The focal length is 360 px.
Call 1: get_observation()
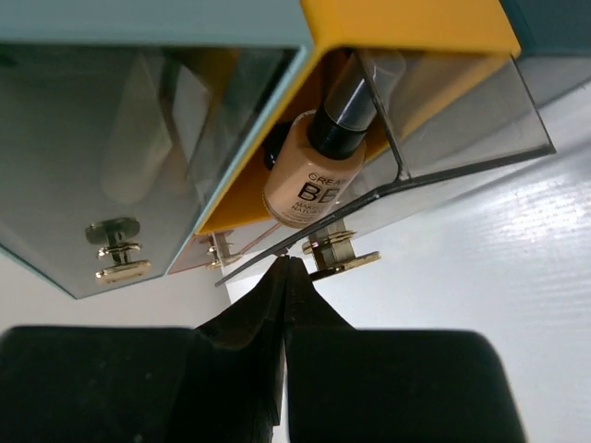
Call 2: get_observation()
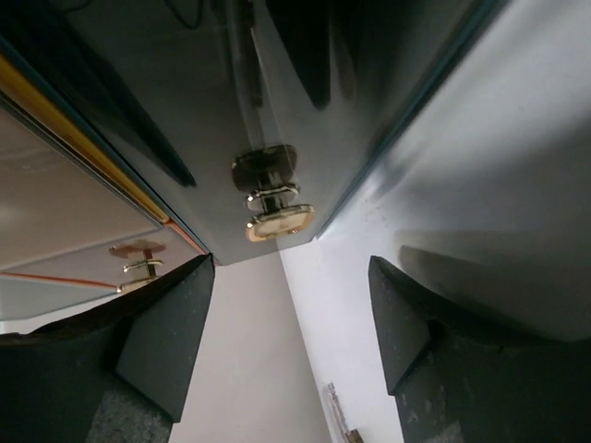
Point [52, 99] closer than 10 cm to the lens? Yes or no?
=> Yes.
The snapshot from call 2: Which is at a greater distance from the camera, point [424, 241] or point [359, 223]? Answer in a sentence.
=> Between point [424, 241] and point [359, 223], the object deeper in the scene is point [359, 223].
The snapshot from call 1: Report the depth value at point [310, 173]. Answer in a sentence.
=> In camera coordinates, point [310, 173] has a depth of 12.6 cm.
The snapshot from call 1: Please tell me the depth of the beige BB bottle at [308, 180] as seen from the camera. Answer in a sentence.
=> By my estimate, the beige BB bottle at [308, 180] is 12.9 cm from the camera.
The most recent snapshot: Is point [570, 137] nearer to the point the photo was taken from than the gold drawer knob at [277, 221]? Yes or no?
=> Yes.
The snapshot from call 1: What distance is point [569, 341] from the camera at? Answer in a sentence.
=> The camera sees point [569, 341] at a depth of 19.3 cm.
